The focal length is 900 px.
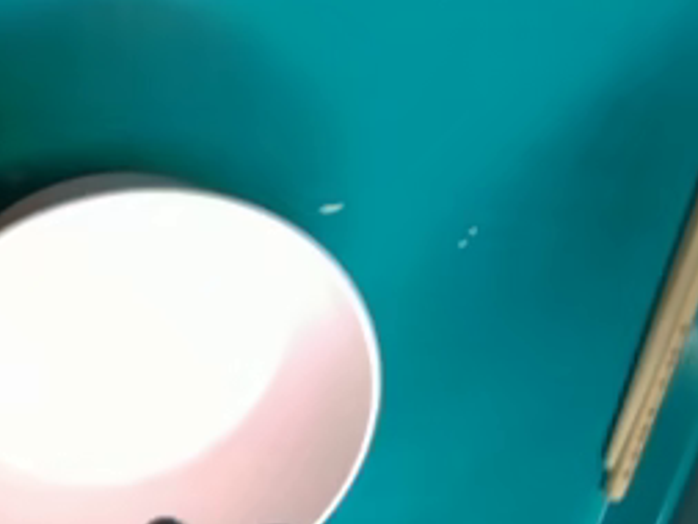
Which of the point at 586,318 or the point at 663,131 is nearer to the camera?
the point at 663,131

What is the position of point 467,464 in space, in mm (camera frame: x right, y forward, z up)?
(39, 318, -70)

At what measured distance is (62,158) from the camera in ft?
0.728

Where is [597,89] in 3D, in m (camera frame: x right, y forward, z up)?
(0.071, 0.272, 0.050)

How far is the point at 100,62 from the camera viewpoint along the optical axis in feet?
0.707

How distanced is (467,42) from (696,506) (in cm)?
19.6

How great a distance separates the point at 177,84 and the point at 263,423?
9.7 centimetres

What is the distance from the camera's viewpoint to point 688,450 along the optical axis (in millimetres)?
339

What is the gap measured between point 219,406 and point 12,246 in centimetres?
7.6

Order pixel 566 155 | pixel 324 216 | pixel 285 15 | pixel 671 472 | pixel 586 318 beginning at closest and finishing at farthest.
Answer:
pixel 285 15
pixel 324 216
pixel 566 155
pixel 586 318
pixel 671 472

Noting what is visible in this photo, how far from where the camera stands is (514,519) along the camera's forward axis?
339 mm

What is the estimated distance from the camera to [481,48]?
9.95 inches

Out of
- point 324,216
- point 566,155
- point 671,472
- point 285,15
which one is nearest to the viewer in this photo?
point 285,15

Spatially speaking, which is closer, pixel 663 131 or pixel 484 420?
pixel 663 131

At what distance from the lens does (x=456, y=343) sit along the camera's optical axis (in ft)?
0.963

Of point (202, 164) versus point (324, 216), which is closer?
point (202, 164)

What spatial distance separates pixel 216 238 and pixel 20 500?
89 millimetres

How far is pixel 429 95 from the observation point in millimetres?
253

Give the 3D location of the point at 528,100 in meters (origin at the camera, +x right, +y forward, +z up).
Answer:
(0.050, 0.265, 0.046)

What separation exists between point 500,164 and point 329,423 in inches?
3.62

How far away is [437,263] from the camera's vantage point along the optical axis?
10.93 inches

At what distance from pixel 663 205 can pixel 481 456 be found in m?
0.103

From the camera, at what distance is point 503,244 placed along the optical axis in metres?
0.283
